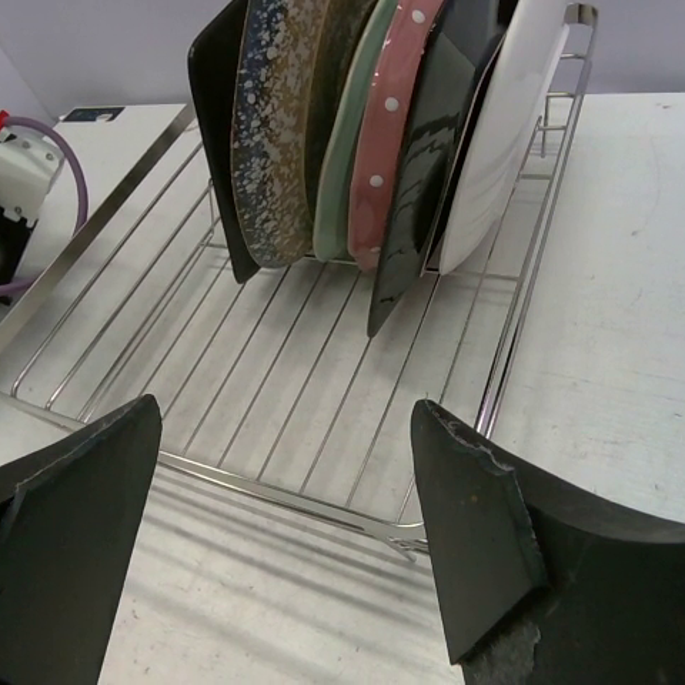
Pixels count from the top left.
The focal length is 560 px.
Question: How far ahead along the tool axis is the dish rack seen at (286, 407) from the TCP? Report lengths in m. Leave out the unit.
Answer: 0.138

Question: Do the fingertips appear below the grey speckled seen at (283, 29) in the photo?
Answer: Yes

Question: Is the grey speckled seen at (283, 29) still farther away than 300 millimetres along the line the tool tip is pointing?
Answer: No

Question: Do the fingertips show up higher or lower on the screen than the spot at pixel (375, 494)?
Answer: Higher

